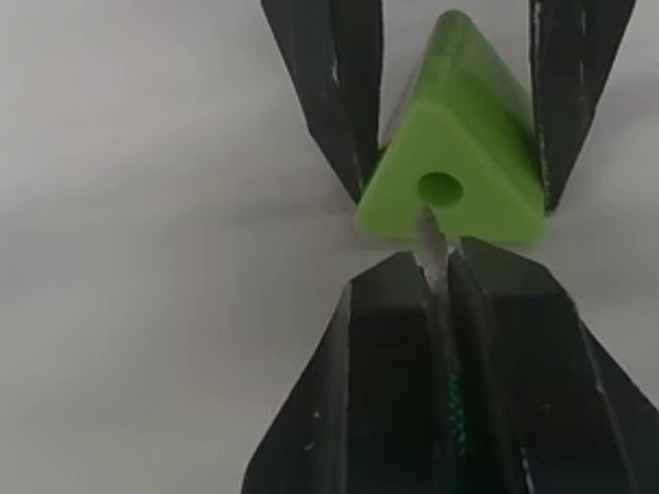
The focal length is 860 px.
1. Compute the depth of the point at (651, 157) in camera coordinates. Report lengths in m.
About 0.15 meters.
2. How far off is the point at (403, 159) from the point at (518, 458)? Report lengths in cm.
Roughly 8 centimeters.
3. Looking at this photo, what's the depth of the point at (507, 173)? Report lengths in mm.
Approximately 137 millimeters.
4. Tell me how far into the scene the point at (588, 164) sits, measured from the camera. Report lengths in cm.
Its depth is about 15 centimeters.
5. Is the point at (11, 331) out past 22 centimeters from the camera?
no
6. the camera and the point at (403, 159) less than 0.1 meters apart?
no
